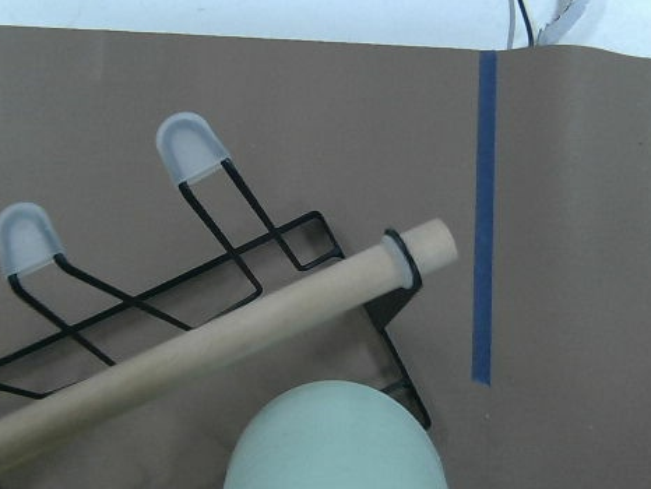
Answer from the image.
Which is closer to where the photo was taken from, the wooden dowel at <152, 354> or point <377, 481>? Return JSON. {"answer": "point <377, 481>"}
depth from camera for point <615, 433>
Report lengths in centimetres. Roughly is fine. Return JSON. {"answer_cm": 35}
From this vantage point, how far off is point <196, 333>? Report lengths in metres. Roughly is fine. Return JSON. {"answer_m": 0.18}
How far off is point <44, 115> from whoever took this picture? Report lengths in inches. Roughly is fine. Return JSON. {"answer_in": 15}
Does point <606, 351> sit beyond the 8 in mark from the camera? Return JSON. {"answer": true}
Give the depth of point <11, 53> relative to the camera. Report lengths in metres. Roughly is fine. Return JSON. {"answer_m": 0.39}
